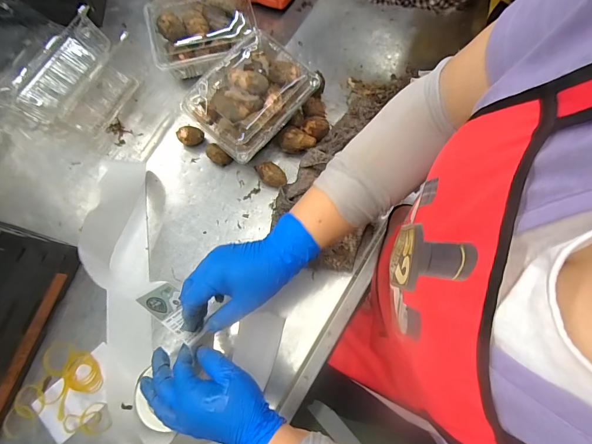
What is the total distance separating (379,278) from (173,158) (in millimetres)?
383

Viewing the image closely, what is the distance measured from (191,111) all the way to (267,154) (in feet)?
0.453

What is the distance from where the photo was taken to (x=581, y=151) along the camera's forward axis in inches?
6.89

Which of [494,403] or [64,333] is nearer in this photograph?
[494,403]

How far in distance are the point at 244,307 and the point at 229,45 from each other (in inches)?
16.71

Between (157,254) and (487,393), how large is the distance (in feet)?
1.531

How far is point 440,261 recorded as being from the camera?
0.791ft

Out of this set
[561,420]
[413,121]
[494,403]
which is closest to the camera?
[561,420]

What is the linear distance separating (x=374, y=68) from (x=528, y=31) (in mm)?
413

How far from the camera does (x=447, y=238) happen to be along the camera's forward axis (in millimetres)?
240

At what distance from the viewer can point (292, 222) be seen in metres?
0.357

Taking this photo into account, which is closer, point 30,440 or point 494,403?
point 494,403

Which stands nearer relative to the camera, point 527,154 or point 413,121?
point 527,154

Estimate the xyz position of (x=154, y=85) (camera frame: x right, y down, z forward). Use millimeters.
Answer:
(-245, -236, 594)

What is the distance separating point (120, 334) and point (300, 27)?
1.960ft

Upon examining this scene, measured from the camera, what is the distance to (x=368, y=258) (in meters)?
0.515

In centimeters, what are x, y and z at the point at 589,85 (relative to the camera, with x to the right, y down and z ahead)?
(15.2, -7.1, 17.7)

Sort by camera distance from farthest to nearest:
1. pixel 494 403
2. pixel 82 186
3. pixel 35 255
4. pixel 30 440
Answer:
pixel 82 186, pixel 30 440, pixel 35 255, pixel 494 403

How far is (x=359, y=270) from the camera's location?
1.699 feet

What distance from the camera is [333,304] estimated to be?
50.1 centimetres

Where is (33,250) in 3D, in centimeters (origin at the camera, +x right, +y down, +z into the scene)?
(-32.0, 3.5, 41.8)

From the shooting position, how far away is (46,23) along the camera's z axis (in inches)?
23.97

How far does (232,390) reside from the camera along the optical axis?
341mm
